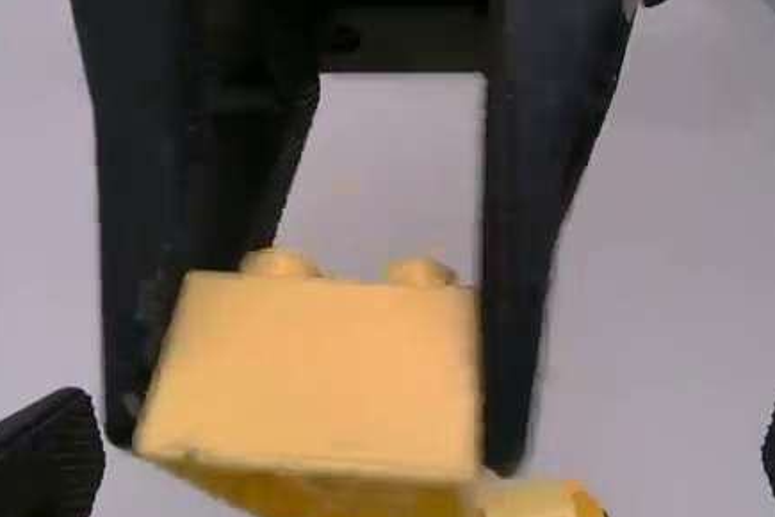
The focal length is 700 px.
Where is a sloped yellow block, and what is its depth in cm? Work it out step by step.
Pixel: (312, 398)
Opposite edges: (154, 381), (477, 404)
Size in pixels = sqrt((477 - 154)^2 + (404 - 381)^2) = 324 px
Actual size: about 3.2 cm
Distance from the camera = focal length * actual size / size in pixels = 700 * 3.2 / 324 = 6.9 cm
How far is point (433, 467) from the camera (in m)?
0.062
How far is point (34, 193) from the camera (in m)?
0.396
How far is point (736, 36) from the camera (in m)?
0.485
